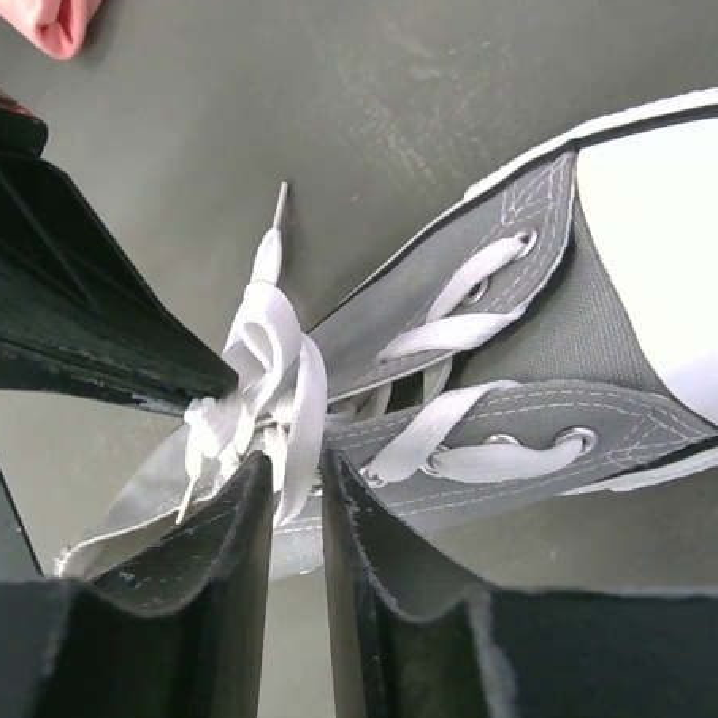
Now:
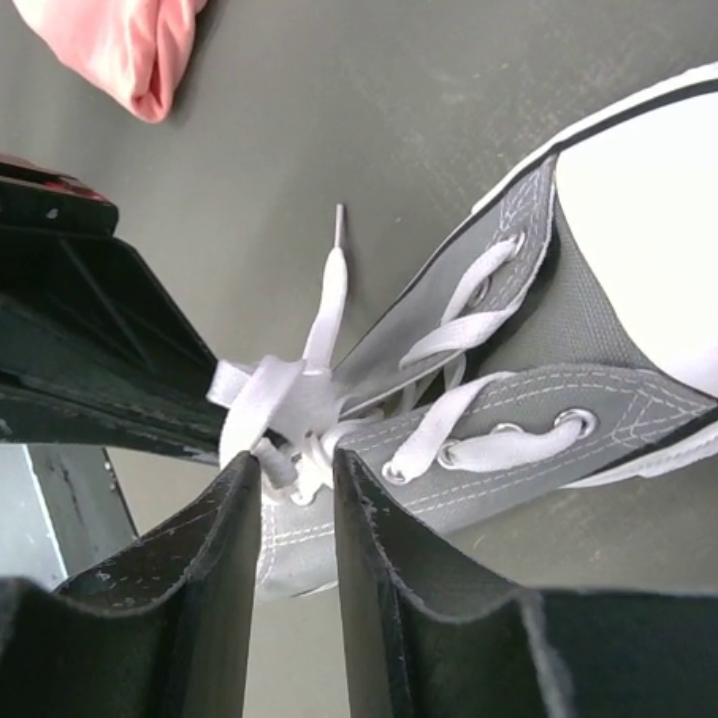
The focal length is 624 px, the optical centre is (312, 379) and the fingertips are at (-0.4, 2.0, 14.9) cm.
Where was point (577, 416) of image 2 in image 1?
[580, 434]
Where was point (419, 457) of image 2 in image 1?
[402, 461]
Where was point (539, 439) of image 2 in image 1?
[536, 455]
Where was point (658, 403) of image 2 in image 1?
[663, 428]
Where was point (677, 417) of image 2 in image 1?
[676, 443]
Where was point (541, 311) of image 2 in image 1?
[543, 318]
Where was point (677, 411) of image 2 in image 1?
[679, 437]
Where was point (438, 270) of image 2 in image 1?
[417, 259]
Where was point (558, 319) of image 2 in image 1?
[567, 330]
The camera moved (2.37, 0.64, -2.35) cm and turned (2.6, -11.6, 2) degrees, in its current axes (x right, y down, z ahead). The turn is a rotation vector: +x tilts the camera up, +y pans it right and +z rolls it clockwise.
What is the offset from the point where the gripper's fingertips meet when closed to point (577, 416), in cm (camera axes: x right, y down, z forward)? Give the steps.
In image 1: (580, 434)
Lens distortion: small
Corrected for the turn = (580, 434) rotated by (-2.6, 11.6, -2) degrees = (751, 458)
Parallax in x = 751 - 577 = 174 px
Pixels from centre = 751 - 312 = 439 px
Depth = (focal length * move right - pixels from centre * move ahead) / parallax = (624 * 2.37 - 439 * (-2.35)) / 174 = (1478.88 - (-1031.65)) / 174 = 2510.53 / 174 = 14.4 cm
Right of the camera = (x - centre x) * depth / focal length = (577 - 312) * 14.4 / 624 = 6.1 cm
Down from the camera = (y - centre y) * depth / focal length = (416 - 379) * 14.4 / 624 = 0.9 cm
From the fingertips = (right, down, depth) - fingertips = (6.1, 0.9, 14.4) - (-0.4, 2.0, 14.9) = (6.5, -1.1, -0.5) cm
Between the fingers? no
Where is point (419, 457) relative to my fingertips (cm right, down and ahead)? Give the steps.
In image 1: (402, 461)
Lens distortion: small
Corrected for the turn = (402, 461) rotated by (-2.6, 11.6, -2) degrees = (541, 490)
Parallax in x = 541 - 419 = 122 px
Pixels from centre = 541 - 312 = 229 px
Depth = (focal length * move right - pixels from centre * move ahead) / parallax = (624 * 2.37 - 229 * (-2.35)) / 122 = (1478.88 - (-538.15)) / 122 = 2017.03 / 122 = 16.5 cm
Right of the camera = (x - centre x) * depth / focal length = (419 - 312) * 16.5 / 624 = 2.8 cm
Down from the camera = (y - centre y) * depth / focal length = (457 - 379) * 16.5 / 624 = 2.1 cm
From the fingertips = (right, down, depth) - fingertips = (2.8, 2.1, 16.5) - (-0.4, 2.0, 14.9) = (3.2, 0.1, 1.6) cm
Between the fingers? maybe
